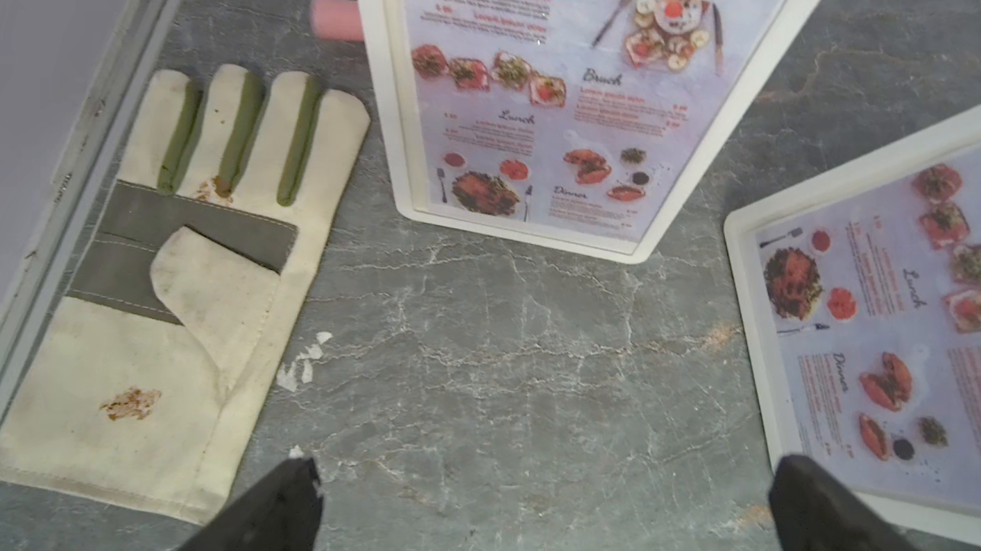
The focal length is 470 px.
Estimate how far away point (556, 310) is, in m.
0.310
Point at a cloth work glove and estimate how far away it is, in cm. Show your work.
Pixel: (187, 278)
Edges: (87, 250), (288, 338)
Span in the image = √((288 - 87)² + (338 - 250)²) = 219 px
Physical span ≈ 13.6 cm
Depth = focal length × physical span / span in the image = 470 × 13.6 / 219 = 29.2 cm
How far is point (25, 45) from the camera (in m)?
0.303
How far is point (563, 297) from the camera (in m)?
0.313
